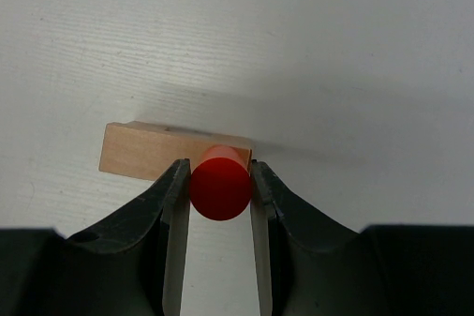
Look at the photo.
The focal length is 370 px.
**Question:** How far is the tan rectangular wooden block from the end effector fingertips, in centimetres? Tell me briefly.
**Answer:** About 5.6 centimeters.

